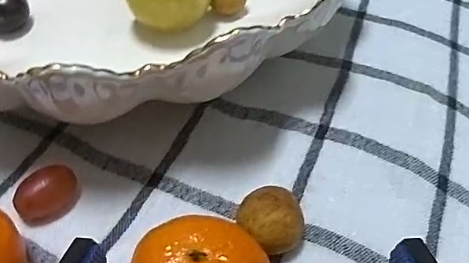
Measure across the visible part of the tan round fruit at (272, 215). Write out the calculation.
True span: about 2.5 cm
Edges: (249, 193), (299, 241)
Span in pixels = sqrt((299 - 249)^2 + (241 - 193)^2) = 69 px
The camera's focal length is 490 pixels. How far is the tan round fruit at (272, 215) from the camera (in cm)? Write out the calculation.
Depth = focal length * true span / span in pixels = 490 * 2.5 / 69 = 17.8 cm
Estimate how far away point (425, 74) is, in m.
0.254
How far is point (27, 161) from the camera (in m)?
0.210
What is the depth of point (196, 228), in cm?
15.2
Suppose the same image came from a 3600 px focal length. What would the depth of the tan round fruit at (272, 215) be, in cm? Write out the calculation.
Depth = focal length * true span / span in pixels = 3600 * 2.5 / 69 = 130.4 cm
